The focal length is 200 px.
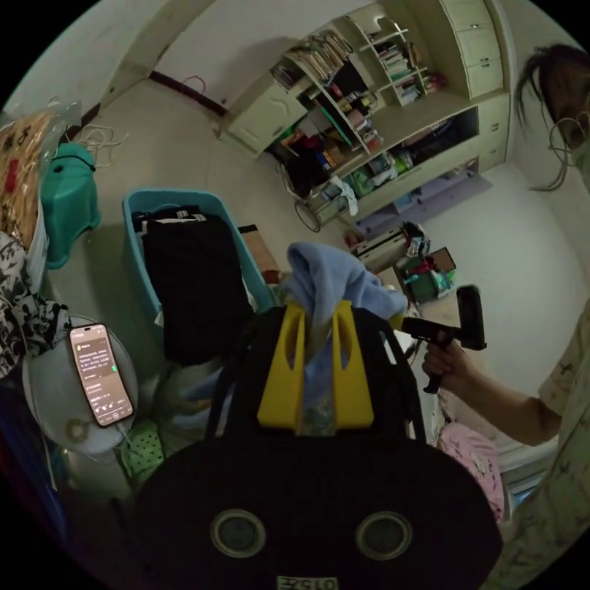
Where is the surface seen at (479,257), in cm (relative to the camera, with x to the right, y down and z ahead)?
(300.7, -63.9, 247.7)

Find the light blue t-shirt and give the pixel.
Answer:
(327, 276)

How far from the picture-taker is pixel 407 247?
9.886 feet

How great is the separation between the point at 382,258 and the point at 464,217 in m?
1.785

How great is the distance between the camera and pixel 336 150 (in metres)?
2.513

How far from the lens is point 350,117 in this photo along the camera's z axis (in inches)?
84.19

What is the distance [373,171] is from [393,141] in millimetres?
583

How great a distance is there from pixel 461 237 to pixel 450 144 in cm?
159.8

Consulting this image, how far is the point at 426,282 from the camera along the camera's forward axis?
2.816 meters

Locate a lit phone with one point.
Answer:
(101, 374)

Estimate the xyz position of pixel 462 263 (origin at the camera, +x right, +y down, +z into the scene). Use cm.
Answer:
(277.4, -54.6, 267.8)

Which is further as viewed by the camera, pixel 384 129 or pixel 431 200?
pixel 431 200

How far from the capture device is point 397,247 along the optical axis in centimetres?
304.1

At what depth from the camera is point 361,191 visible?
3055 mm

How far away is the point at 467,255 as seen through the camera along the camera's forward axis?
2.622 m

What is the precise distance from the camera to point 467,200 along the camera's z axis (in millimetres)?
2655

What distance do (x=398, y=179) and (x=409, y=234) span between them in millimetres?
924

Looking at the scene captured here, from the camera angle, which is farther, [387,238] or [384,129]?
[387,238]
